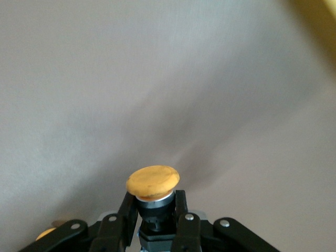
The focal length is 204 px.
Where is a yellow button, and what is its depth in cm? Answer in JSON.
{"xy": [153, 183], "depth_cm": 13.8}
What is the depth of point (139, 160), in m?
0.23
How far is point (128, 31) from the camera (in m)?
0.19
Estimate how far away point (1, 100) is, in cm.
20.4
